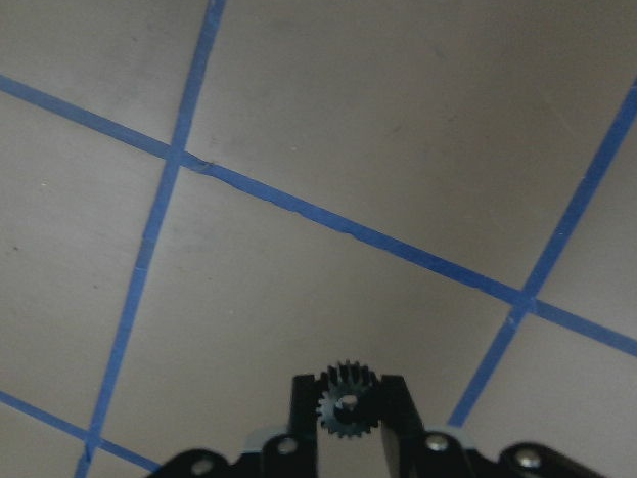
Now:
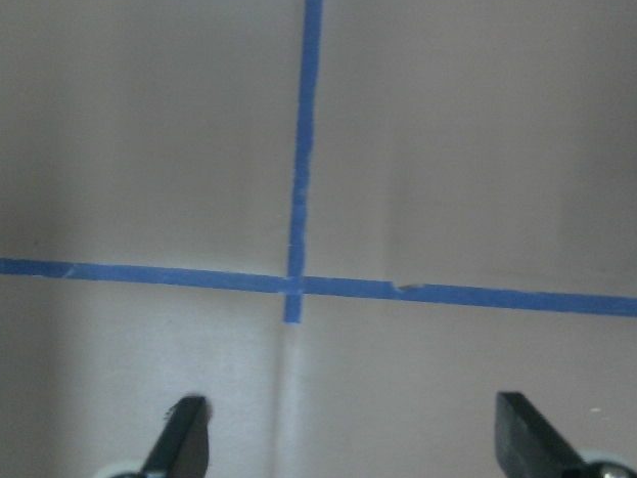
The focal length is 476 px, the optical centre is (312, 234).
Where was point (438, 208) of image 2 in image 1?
[15, 17]
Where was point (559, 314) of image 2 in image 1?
[90, 130]
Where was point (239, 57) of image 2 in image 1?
out of view
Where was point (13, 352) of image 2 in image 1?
out of view
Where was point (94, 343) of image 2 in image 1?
out of view
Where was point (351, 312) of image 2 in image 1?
out of view
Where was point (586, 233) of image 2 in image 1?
[117, 70]
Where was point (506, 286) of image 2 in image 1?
[56, 96]
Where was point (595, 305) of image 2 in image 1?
[116, 130]
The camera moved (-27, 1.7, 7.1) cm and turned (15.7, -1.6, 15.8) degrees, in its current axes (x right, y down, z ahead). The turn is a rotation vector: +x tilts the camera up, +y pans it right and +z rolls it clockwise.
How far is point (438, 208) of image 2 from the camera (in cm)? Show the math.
Same point in image 1: (15, 17)
Lens distortion: small
Without the rotation = (15, 17) rotated by (-15.7, 1.6, -15.8) degrees = (23, 239)
Disparity in x = 23 - 438 = -415 px
Pixels from centre = 23 - 312 = -289 px
Depth = (focal length * move right - pixels from centre * move ahead) / disparity = (476 * (-27) - (-289) * 7.1) / (-415) = (-12852 - (-2051.9)) / (-415) = -10800.1 / (-415) = 26.0 cm
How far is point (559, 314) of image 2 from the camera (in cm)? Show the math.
Same point in image 1: (90, 130)
Lens distortion: small
Without the rotation = (90, 130) rotated by (-15.7, 1.6, -15.8) degrees = (105, 322)
Disparity in x = 105 - 559 = -454 px
Pixels from centre = 105 - 312 = -207 px
Depth = (focal length * move right - pixels from centre * move ahead) / disparity = (476 * (-27) - (-207) * 7.1) / (-454) = (-12852 - (-1469.7)) / (-454) = -11382.3 / (-454) = 25.1 cm
